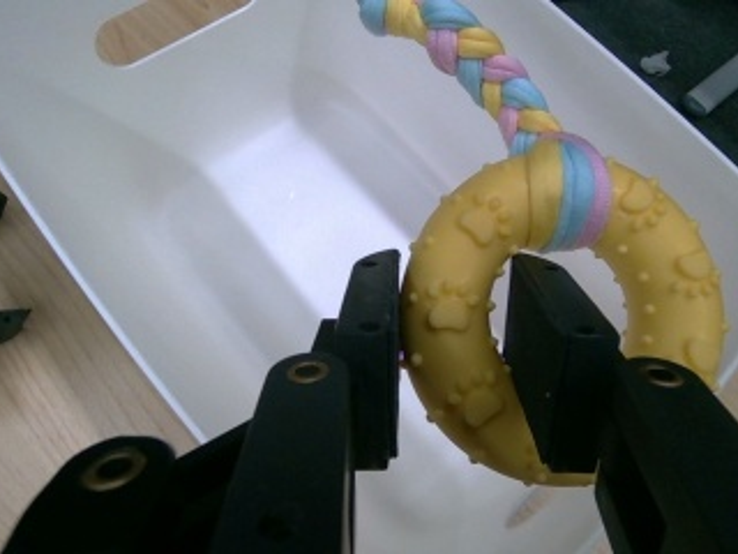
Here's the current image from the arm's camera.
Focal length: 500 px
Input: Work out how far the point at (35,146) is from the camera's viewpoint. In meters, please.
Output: Approx. 0.214 meters.
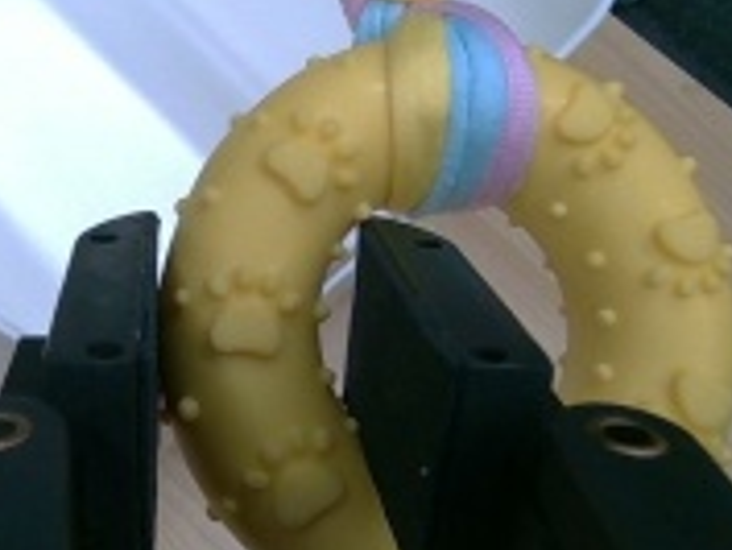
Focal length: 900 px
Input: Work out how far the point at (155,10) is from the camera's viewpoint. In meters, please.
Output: Approx. 0.349 meters.
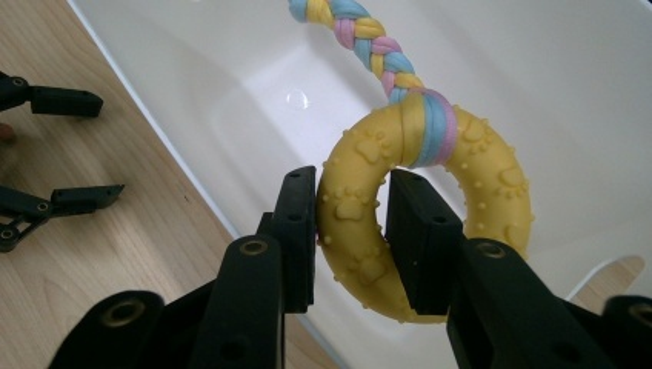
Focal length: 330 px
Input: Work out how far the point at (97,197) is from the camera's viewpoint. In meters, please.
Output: Approx. 0.218 meters.
